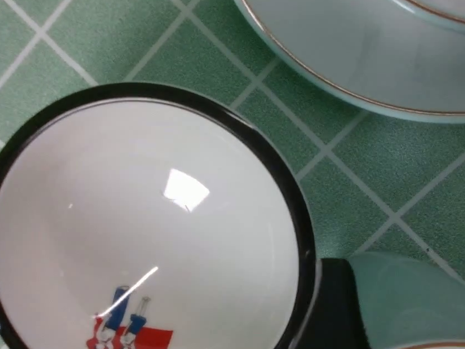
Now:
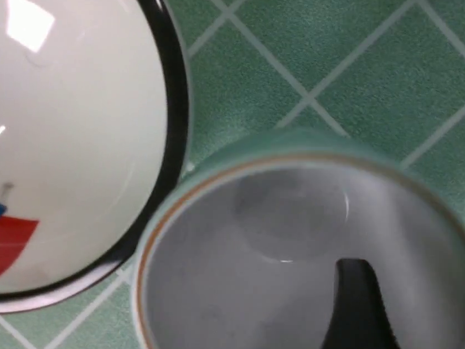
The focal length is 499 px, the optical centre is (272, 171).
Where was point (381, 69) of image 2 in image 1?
[459, 193]
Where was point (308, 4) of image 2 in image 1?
[395, 141]
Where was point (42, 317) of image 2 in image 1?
out of view
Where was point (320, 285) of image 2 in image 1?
out of view
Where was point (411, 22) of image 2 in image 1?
out of view
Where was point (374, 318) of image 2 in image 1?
on the gripper
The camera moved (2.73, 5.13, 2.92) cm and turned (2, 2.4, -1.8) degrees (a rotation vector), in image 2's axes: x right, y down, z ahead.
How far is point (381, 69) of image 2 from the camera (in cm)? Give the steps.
Same point in image 1: (459, 193)
Lens distortion: small
Corrected for the turn = (459, 193) rotated by (-2, -2.4, 1.8) degrees = (435, 216)
Disparity in y = 216 - 69 = 147 px
Pixels from centre = 216 - 171 = 45 px
Depth = (focal length · move down - pixels from centre · move ahead) / disparity = (499 · 5.13 - 45 · 2.92) / 147 = (2559.87 - 131.4) / 147 = 2428.47 / 147 = 16.5 cm
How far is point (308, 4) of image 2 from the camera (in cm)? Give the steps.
Same point in image 1: (395, 141)
Lens distortion: small
Corrected for the turn = (395, 141) rotated by (-2, -2.4, 1.8) degrees = (373, 162)
Disparity in y = 162 - 4 = 158 px
Pixels from centre = 162 - 171 = -9 px
Depth = (focal length · move down - pixels from centre · move ahead) / disparity = (499 · 5.13 - (-9) · 2.92) / 158 = (2559.87 - (-26.28)) / 158 = 2586.15 / 158 = 16.4 cm
